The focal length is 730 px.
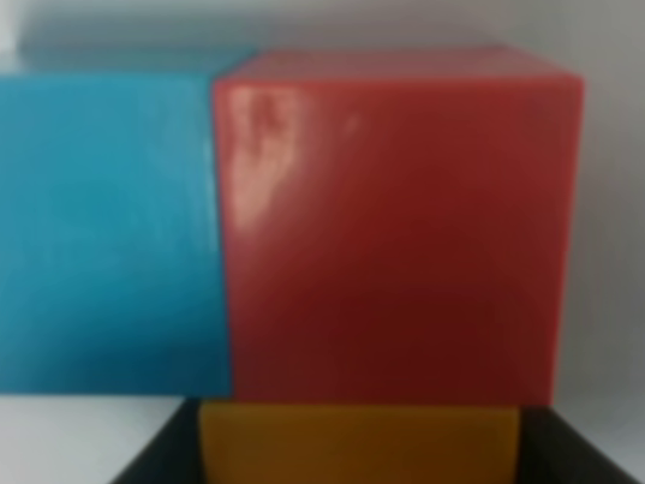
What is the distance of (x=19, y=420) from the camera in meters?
0.14

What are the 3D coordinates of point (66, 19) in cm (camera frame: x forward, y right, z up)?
(12.0, -4.1, 3.6)

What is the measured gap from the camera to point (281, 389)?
3.76 inches

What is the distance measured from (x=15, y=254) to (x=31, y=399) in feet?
0.19

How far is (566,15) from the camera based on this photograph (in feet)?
0.38

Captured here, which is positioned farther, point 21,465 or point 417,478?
point 21,465

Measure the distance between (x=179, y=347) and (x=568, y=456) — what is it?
0.05 meters

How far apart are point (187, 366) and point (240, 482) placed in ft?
0.06

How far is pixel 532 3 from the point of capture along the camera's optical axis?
0.374 ft

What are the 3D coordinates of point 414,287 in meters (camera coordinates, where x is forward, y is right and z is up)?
(0.089, 0.011, -0.006)

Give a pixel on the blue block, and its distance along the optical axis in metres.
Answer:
(77, 233), 0.091 metres

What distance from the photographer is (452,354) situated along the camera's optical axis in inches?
3.63

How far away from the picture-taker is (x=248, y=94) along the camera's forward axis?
0.08m

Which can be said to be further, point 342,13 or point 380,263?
point 342,13

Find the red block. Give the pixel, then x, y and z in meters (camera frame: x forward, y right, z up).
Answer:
(395, 226), at (0.087, 0.009, 0.002)

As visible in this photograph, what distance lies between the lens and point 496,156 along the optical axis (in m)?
0.08

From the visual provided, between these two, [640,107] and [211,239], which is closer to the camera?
[211,239]

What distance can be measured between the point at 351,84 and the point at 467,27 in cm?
4.3

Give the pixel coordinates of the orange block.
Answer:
(359, 461)

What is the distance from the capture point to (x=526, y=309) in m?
0.09
